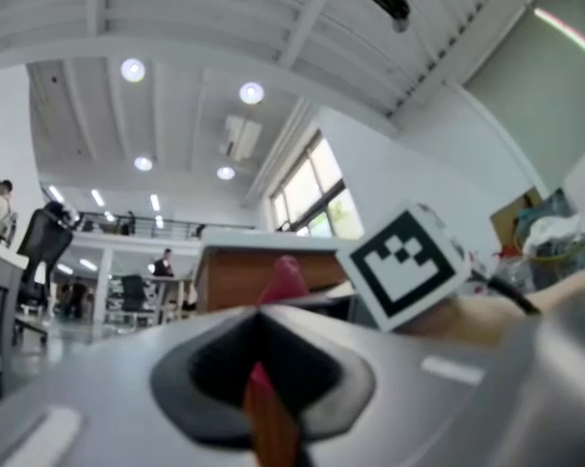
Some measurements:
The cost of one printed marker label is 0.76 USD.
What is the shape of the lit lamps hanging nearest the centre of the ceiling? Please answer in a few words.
Round
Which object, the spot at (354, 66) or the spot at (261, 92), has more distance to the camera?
The spot at (261, 92)
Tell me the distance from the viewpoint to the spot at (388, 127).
Roughly 234 cm
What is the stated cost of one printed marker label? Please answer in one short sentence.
The stated cost of one printed marker label is 0.76 USD.
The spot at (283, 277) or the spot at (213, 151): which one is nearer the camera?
The spot at (283, 277)
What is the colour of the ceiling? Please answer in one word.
White
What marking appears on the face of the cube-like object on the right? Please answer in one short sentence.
It bears a black and white pixelated square marker.
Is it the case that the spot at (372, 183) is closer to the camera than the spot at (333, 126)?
Yes
